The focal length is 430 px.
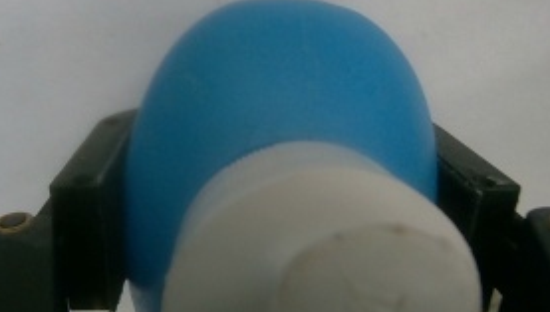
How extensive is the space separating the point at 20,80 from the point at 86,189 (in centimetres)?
17.8

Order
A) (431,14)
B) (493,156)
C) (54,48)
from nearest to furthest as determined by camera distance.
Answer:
(54,48), (431,14), (493,156)

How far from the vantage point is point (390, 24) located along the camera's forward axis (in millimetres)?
235

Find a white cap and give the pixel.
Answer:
(326, 275)

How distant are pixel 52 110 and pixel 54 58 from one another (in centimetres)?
2.8

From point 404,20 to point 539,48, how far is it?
0.078m

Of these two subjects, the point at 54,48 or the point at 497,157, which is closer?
the point at 54,48

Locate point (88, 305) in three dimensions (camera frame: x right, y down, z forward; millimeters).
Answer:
(-35, 28, 78)

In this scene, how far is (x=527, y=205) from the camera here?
27.7 centimetres

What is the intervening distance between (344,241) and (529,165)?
0.255 metres

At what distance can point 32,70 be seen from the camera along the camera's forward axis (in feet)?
0.691

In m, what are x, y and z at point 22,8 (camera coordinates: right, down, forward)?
(-0.129, -0.075, 0.202)

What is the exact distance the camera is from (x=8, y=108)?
0.700ft

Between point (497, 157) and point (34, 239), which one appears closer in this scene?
point (34, 239)

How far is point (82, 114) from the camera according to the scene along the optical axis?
221 mm

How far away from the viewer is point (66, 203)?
0.072 metres

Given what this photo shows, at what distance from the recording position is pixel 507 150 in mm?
265

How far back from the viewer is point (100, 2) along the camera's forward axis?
208 millimetres
